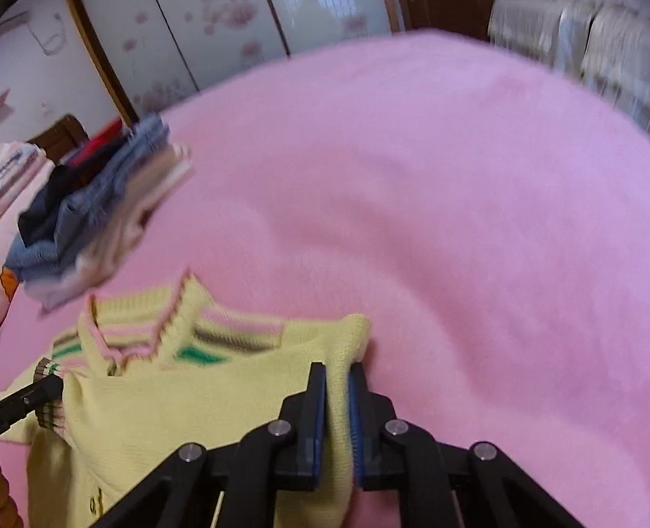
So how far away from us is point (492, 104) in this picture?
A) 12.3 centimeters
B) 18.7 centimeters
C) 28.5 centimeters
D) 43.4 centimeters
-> C
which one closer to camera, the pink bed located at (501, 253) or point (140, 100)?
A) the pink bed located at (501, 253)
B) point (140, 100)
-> A
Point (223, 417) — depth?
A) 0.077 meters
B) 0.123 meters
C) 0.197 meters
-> B
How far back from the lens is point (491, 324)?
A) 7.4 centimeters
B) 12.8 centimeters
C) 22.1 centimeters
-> B
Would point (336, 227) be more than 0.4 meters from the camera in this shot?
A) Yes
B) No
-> B
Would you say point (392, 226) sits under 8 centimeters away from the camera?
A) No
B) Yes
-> A
